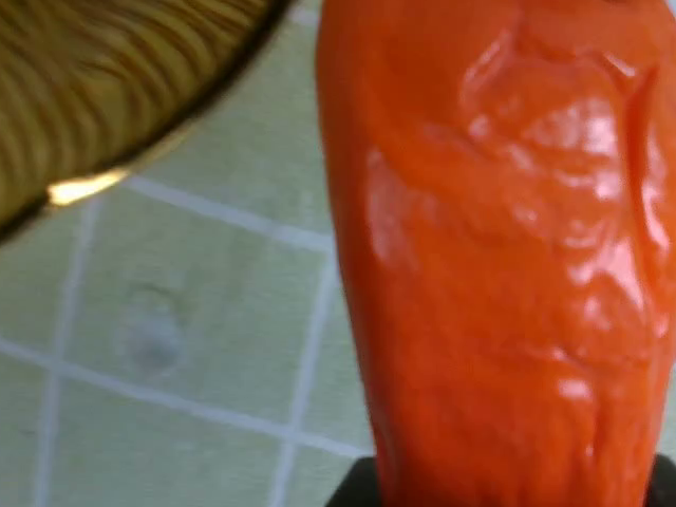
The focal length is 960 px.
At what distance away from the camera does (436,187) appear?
0.258ft

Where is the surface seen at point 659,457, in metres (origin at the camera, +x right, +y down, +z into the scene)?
(0.037, 0.024, 0.107)

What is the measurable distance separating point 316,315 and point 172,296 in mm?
29

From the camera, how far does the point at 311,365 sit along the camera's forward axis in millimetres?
190

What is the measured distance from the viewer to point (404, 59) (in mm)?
77

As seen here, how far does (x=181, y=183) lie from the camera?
0.189 m

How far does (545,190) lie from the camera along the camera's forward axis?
0.079m

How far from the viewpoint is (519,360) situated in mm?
81

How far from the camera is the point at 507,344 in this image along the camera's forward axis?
8.1 cm

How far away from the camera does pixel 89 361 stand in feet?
0.661

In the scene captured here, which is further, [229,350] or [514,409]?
[229,350]

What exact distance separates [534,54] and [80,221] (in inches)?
5.31

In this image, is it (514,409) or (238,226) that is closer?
(514,409)

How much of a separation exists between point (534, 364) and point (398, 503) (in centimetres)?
2.0

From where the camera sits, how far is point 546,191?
79 mm

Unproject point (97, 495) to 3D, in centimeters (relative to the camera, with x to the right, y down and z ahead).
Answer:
(-4.9, 5.0, 20.8)

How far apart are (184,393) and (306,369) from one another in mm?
26

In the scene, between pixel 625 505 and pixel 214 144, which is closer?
pixel 625 505

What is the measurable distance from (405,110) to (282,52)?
0.345 feet

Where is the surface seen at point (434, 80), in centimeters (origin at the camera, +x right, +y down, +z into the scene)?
(0.8, -1.4, 7.7)

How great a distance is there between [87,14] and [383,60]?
0.378 feet
